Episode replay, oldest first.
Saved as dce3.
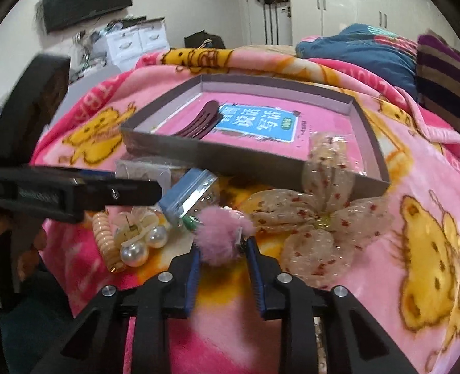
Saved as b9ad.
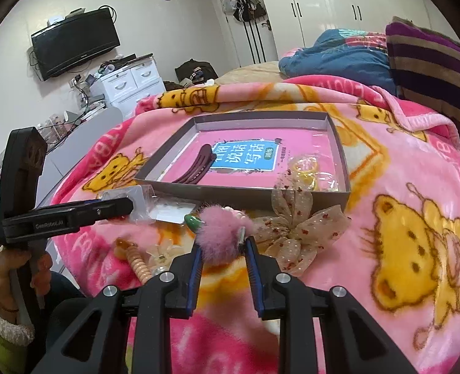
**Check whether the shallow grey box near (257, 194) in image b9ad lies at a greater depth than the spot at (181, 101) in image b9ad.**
No.

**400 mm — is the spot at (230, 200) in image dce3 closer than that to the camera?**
Yes.

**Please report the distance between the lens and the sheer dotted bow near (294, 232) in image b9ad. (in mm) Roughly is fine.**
161 mm.

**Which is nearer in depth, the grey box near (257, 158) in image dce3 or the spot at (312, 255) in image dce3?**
The spot at (312, 255) in image dce3.

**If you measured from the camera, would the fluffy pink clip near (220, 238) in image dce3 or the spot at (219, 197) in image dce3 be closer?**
The fluffy pink clip near (220, 238) in image dce3.

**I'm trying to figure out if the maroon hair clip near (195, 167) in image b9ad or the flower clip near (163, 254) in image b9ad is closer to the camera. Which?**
The flower clip.

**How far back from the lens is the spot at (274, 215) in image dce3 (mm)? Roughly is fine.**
129 mm.

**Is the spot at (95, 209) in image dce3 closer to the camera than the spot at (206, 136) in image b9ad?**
Yes.

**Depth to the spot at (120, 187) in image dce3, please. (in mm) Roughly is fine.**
101 mm.

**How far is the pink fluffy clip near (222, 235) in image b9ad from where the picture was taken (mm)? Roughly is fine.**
115 mm.

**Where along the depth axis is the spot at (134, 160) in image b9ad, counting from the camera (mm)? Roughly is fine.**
429 mm.

